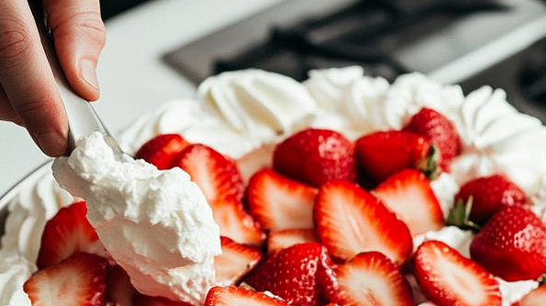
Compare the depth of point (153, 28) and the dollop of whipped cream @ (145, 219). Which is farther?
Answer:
point (153, 28)
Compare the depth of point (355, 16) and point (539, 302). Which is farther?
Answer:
point (355, 16)
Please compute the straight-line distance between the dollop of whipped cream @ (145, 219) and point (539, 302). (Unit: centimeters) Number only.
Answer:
16.3
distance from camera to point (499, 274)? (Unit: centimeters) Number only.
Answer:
76.3
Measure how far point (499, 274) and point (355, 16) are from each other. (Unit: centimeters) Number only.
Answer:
32.9
